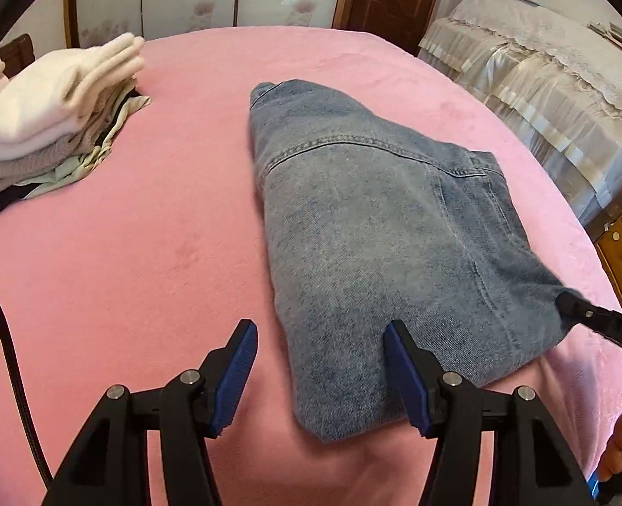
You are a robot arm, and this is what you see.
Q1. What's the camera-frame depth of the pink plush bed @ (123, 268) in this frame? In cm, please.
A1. 18.2 centimetres

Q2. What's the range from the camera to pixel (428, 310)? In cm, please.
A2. 13.0 centimetres

